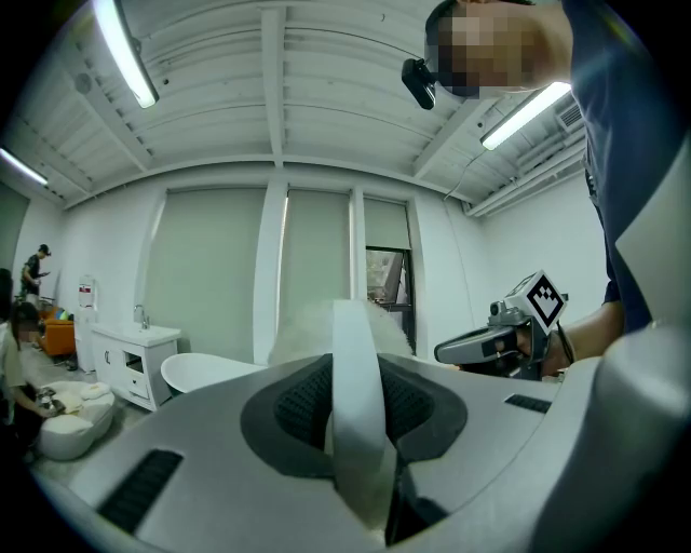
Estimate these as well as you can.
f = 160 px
estimated depth of the spot at pixel (338, 296) - 179cm
camera depth of the spot at pixel (423, 350) - 181cm
the spot at pixel (475, 154) camera distance - 154cm
the spot at pixel (415, 224) observed depth - 209cm
